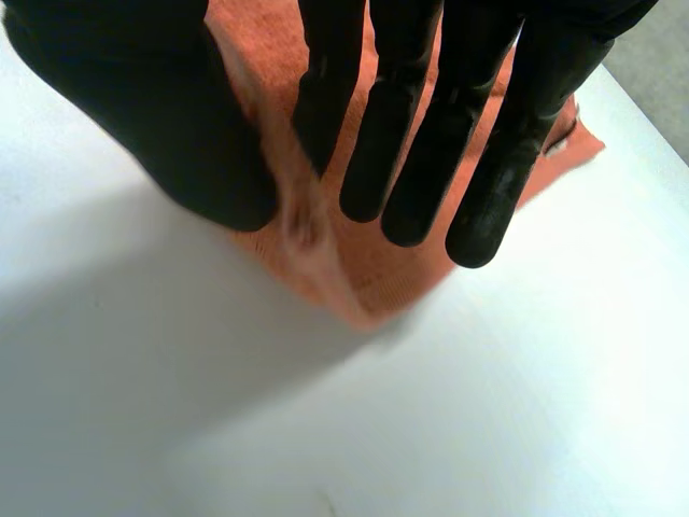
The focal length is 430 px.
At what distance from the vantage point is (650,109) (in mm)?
556

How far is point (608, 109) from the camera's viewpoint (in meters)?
0.504

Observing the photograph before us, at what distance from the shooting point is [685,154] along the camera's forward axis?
0.546m

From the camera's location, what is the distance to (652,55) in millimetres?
538

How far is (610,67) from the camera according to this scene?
57.1 centimetres

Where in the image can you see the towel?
(376,259)

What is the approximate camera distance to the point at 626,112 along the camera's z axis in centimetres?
52.8

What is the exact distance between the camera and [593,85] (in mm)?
519

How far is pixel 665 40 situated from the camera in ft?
1.725
